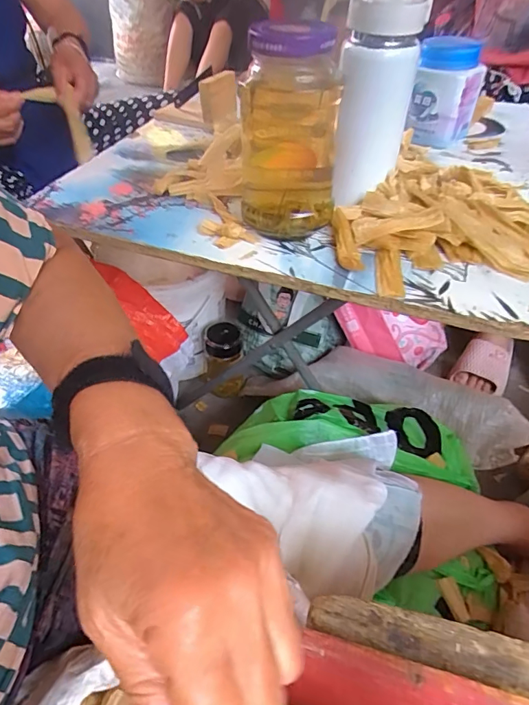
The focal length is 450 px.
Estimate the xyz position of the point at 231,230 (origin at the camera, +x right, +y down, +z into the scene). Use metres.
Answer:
(-0.034, -0.126, 0.472)

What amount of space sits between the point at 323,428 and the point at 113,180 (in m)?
0.434

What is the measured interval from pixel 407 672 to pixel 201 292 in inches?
26.79

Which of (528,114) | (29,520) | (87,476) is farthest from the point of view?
(528,114)

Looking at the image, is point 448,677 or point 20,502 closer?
point 448,677

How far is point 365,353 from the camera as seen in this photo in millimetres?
874

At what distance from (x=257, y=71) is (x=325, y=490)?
0.387 meters

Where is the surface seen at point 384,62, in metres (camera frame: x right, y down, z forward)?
(0.113, -0.274, 0.437)

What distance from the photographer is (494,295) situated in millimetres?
420

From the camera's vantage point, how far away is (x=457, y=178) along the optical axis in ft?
1.770

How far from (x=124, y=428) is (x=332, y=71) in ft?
1.133

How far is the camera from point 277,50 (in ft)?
1.164

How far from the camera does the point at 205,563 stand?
164 mm

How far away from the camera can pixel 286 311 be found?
3.084 ft

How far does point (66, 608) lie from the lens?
1.181 ft

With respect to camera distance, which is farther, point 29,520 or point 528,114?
point 528,114

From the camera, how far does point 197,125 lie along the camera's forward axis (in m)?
0.695

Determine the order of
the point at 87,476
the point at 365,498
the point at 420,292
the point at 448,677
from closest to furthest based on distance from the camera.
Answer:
the point at 87,476
the point at 448,677
the point at 420,292
the point at 365,498

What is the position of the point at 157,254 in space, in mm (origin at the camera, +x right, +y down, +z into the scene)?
(-111, -102, 470)

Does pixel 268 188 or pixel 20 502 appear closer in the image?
pixel 20 502

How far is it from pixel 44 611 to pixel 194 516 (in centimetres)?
26.8

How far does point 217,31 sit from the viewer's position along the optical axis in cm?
183.5

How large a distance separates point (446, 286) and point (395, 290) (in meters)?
0.051
